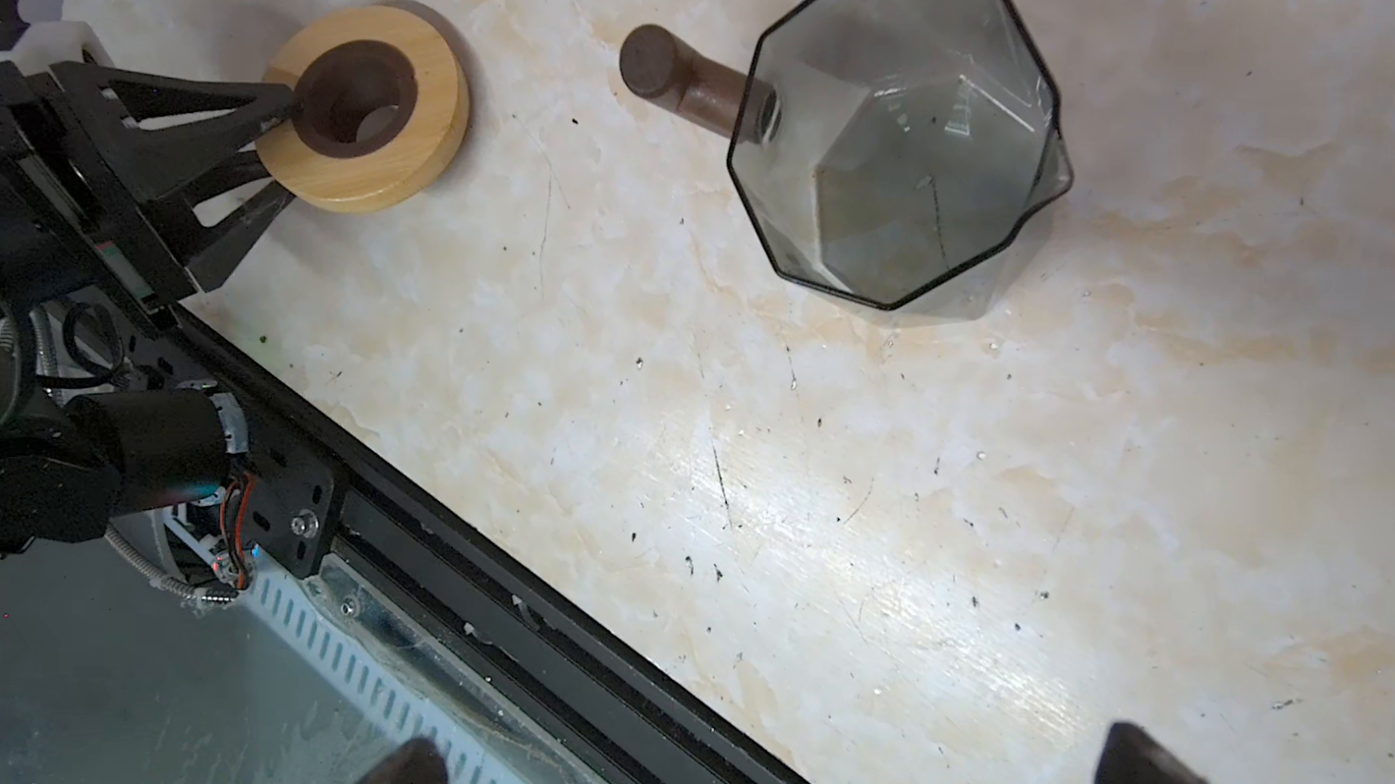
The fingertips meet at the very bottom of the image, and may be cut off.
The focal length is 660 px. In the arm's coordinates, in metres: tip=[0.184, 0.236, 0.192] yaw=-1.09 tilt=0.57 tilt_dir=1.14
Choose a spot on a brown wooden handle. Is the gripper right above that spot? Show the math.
Brown wooden handle: pixel (668, 72)
Where the gripper would land: (929, 512)
Error right in the image ≈ -0.063 m
Error up in the image ≈ 0.133 m
Image right, in the arm's axes = (cos(yaw), sin(yaw)) = (cos(-1.09), sin(-1.09)) = (0.462, -0.887)
Image up, in the arm's axes = (-sin(yaw), cos(yaw)) = (0.887, 0.462)
Move = error right * image right + error up * image up = -0.063 * (0.462, -0.887) + 0.133 * (0.887, 0.462) = (0.089, 0.117) m
Target = tip + move = (0.184, 0.236) + (0.089, 0.117) = (0.273, 0.353) m
Length of the move = sqrt(0.089^2 + 0.117^2) = 0.147 m
Lined up (within 0.02 m)? 0.147 >= 0.02, so no
